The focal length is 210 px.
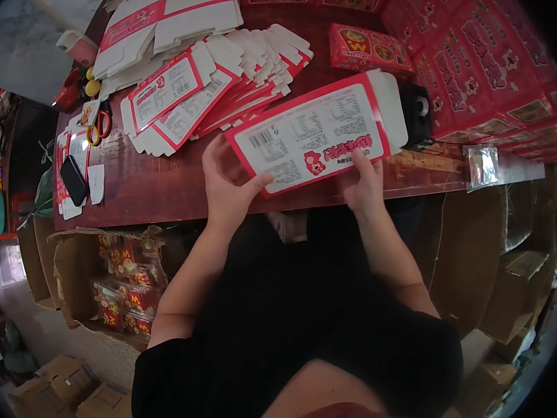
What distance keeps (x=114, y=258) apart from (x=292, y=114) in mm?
824

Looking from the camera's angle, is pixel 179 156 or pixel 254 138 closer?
pixel 254 138

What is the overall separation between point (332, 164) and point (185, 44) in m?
0.478

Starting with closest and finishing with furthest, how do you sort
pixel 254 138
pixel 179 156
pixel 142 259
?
1. pixel 254 138
2. pixel 179 156
3. pixel 142 259

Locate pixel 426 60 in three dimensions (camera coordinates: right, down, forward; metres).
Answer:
(0.353, -0.334, 0.315)

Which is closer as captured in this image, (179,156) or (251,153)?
(251,153)

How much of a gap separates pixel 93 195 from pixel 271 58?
56.8 cm

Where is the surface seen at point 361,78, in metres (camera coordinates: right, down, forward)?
(0.098, -0.147, 0.198)

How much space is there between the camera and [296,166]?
296 millimetres

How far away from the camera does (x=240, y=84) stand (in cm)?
39.0

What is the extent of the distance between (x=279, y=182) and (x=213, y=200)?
10.1 centimetres

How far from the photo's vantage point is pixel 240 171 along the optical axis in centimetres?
33.7

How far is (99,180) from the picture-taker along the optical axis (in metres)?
0.415

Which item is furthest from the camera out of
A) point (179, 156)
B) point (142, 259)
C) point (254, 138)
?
point (142, 259)

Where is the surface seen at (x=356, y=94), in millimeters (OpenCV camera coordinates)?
(94, -132, 213)

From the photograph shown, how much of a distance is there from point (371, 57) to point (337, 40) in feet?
0.279

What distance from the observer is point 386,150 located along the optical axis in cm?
26.0

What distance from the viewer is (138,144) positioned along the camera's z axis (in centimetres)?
41.4

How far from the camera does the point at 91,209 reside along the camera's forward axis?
16.40 inches

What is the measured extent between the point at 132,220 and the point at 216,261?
279mm

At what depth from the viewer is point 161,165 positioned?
42.3 centimetres

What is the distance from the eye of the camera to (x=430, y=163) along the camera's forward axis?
43.3 centimetres

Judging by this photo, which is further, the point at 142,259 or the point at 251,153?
the point at 142,259
